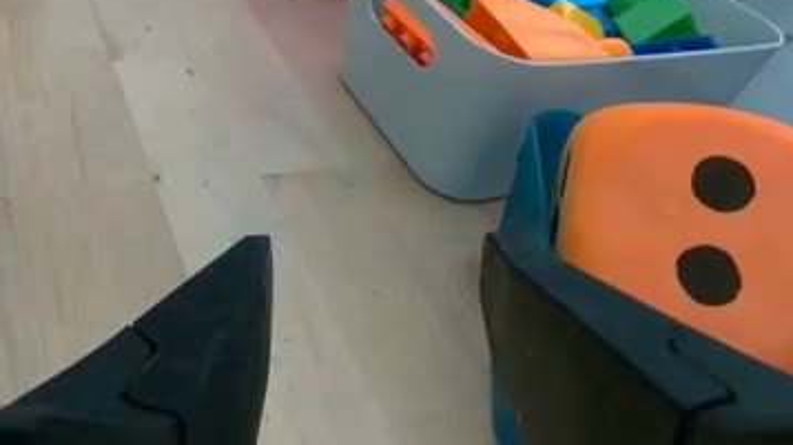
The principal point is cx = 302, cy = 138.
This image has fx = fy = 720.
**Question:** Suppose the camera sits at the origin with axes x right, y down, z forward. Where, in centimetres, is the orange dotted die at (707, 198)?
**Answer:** [11.7, 1.7, 20.7]

